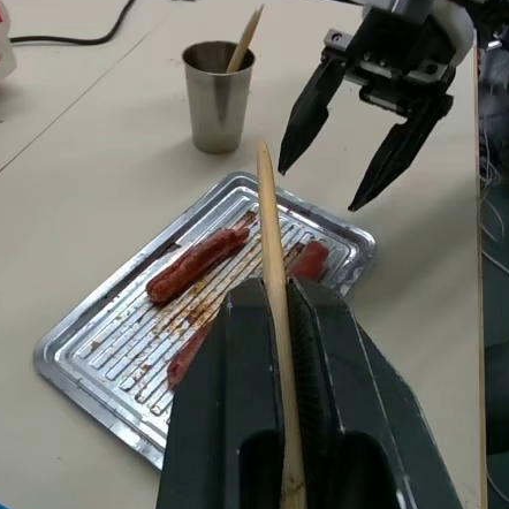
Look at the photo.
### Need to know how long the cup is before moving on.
Roughly 10.1 cm

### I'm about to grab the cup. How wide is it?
Roughly 5.3 cm

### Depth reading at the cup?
Roughly 39.0 cm

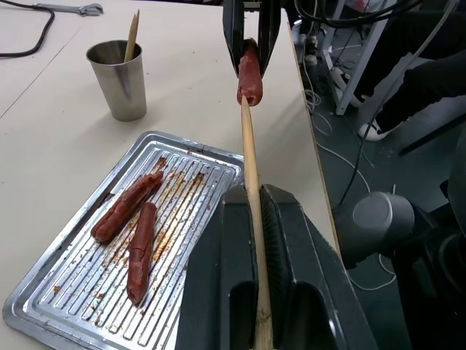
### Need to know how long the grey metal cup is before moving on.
Roughly 9.7 cm

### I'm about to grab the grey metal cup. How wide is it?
Roughly 5.5 cm

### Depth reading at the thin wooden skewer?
Roughly 11.1 cm

